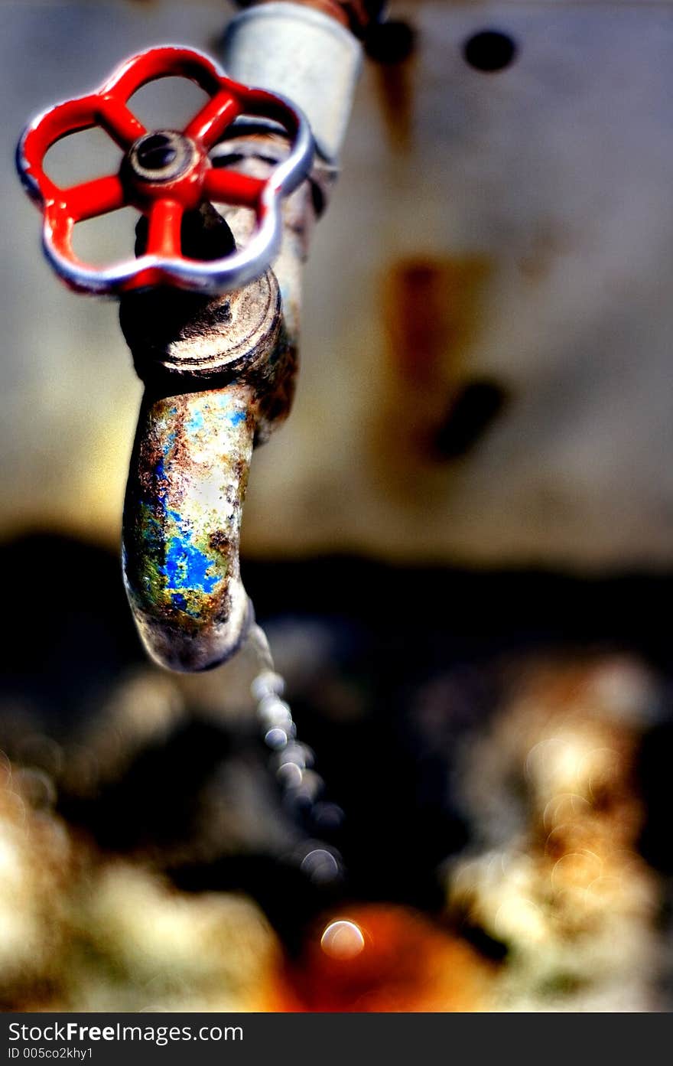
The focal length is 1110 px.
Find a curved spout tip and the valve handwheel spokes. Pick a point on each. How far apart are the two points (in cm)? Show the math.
Curved spout tip: at (196, 639), depth ≈ 22.6 cm
Valve handwheel spokes: at (164, 177), depth ≈ 18.5 cm
Offset in the image plane ≈ 8.1 cm
Depth offset = 22.6 - 18.5 = 4.1 cm
Total distance = √(offset in the image plane² + depth offset²) = √(8.1² + 4.1²) = 9.1 cm
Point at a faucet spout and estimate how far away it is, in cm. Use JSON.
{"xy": [198, 463], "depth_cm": 21.6}
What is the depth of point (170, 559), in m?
0.22
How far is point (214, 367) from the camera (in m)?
0.21
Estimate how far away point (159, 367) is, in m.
0.21
